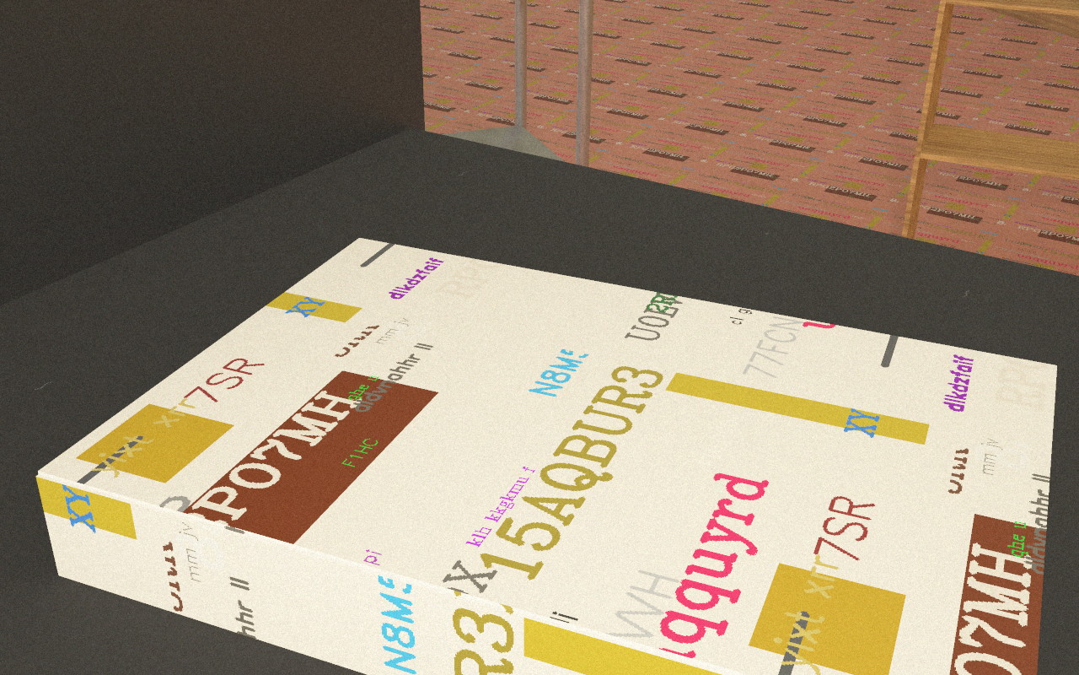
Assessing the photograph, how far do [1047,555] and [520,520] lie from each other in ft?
0.505

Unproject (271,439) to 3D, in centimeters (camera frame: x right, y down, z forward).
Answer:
(-7.2, 2.7, 32.4)

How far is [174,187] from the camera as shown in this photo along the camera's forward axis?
52.7 centimetres

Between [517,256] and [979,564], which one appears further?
[517,256]

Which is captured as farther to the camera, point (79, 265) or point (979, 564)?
point (79, 265)

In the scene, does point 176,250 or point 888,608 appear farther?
point 176,250

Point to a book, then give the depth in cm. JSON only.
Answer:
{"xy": [572, 483], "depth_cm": 30.7}

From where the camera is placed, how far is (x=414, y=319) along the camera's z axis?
1.267 ft

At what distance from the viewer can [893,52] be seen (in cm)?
371.9

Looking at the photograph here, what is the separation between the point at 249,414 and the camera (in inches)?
13.17

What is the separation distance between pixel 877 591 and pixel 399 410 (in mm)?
139

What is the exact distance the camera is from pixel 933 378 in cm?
35.6

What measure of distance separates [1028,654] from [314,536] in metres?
0.162

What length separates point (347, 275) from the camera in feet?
1.361

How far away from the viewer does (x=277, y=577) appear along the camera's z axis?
290 millimetres

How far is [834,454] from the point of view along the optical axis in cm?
31.9

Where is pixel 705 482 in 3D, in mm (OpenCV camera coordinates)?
(43, 37, 308)

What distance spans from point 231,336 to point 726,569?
0.179 metres
